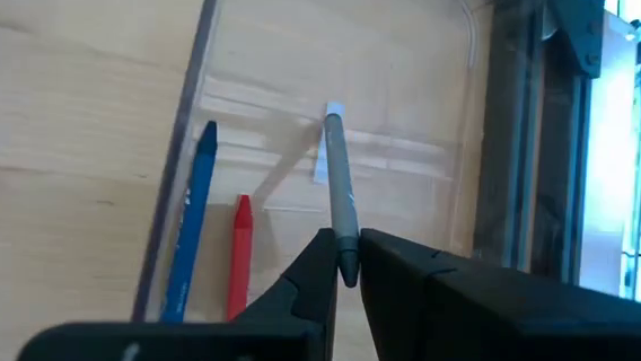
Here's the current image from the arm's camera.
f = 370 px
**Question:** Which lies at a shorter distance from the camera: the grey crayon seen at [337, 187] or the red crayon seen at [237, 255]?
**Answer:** The grey crayon

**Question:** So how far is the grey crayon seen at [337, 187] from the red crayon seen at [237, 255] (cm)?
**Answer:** 6.0 cm

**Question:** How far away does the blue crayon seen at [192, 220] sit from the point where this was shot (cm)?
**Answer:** 14.9 cm

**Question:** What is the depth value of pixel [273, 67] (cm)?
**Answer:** 16.6 cm

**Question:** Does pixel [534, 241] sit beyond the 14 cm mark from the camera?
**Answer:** Yes

